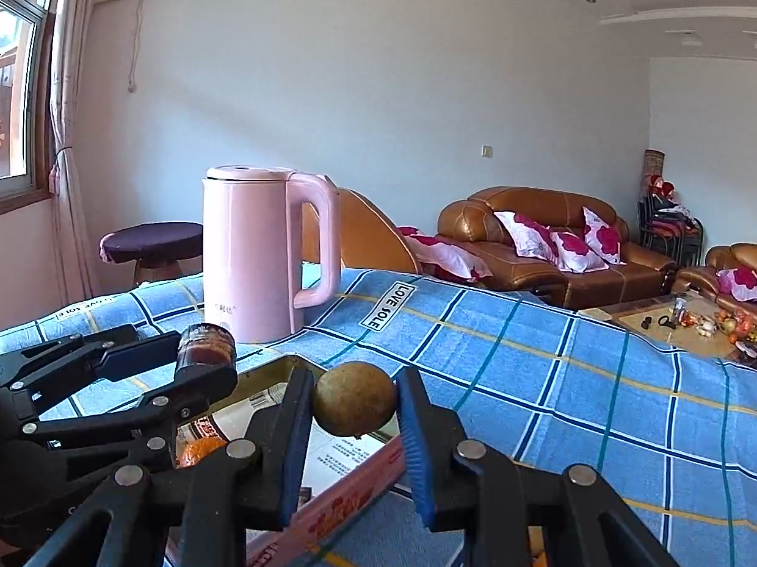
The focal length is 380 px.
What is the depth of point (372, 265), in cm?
119.4
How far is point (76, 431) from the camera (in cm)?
10.9
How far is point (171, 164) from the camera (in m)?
2.053
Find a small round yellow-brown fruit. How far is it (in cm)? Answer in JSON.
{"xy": [354, 398], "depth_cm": 10.6}
